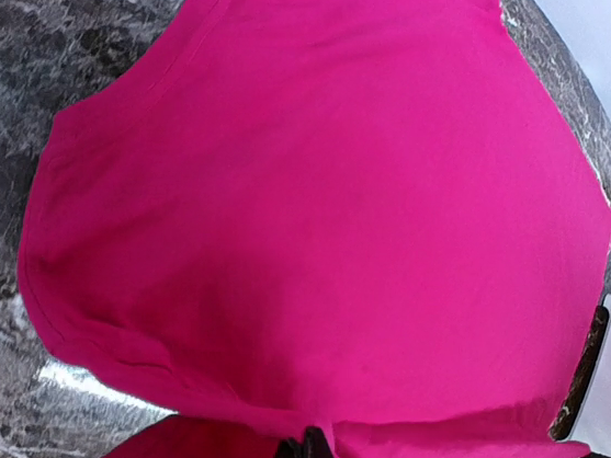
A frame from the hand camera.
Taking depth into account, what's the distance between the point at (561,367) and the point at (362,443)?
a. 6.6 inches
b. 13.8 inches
b. 13.8 inches
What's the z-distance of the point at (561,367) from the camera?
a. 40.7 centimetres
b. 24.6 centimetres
a. 40.7 centimetres
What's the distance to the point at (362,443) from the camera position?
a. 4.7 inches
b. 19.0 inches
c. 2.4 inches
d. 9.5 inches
d. 9.5 inches
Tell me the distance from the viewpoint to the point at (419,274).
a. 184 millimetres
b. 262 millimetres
b. 262 millimetres
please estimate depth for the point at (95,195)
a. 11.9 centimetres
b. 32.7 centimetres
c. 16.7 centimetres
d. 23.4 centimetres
c. 16.7 centimetres
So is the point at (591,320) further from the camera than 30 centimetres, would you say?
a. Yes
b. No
a. Yes
